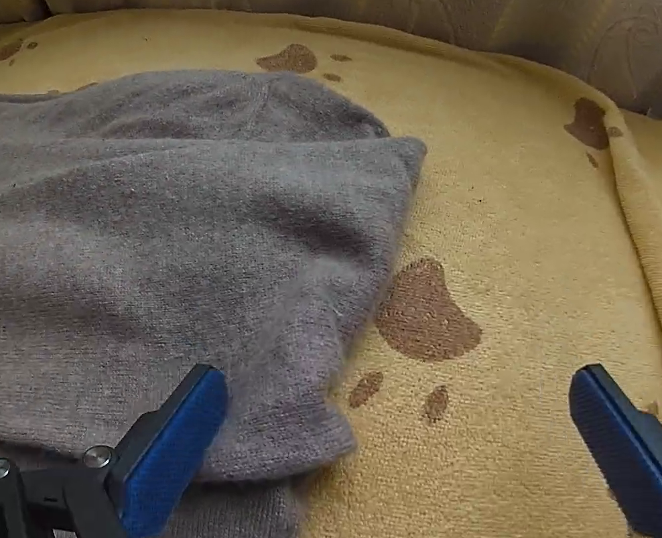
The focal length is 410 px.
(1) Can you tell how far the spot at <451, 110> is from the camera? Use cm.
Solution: approximately 22.0 cm
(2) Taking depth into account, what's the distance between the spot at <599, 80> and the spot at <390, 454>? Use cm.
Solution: approximately 30.0 cm
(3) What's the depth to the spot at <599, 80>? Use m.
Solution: approximately 0.241 m
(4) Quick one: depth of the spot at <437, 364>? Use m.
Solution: approximately 0.137 m
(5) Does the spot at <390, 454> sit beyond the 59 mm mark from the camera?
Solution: yes
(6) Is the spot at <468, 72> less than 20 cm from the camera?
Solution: no
